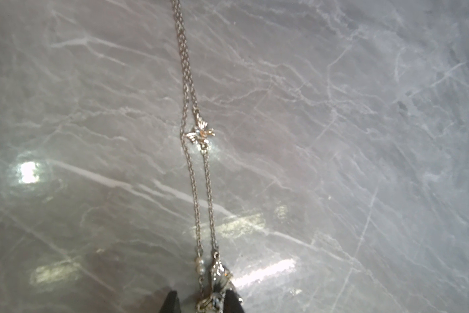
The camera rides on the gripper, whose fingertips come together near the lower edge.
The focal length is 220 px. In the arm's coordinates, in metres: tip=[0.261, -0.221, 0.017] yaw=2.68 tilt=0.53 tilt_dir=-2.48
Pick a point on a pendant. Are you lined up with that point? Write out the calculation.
Pendant: pixel (219, 273)
Spot straight below the gripper: (200, 297)
Error right in the picture ≈ 0.009 m
Error up in the picture ≈ 0.009 m
Picture right, in the arm's axes = (cos(yaw), sin(yaw)) = (cos(2.68), sin(2.68)) = (-0.895, 0.445)
Picture up, in the arm's axes = (-sin(yaw), cos(yaw)) = (-0.445, -0.895)
Move = error right × picture right + error up × picture up = 0.009 × (-0.895, 0.445) + 0.009 × (-0.445, -0.895) = (-0.012, -0.004) m
Goal = tip + move = (0.261, -0.221) + (-0.012, -0.004) = (0.249, -0.225) m
Distance to move = √((-0.012)² + (-0.004)²) = 0.013 m
Lined up (within 0.02 m)? 0.013 < 0.02, so yes
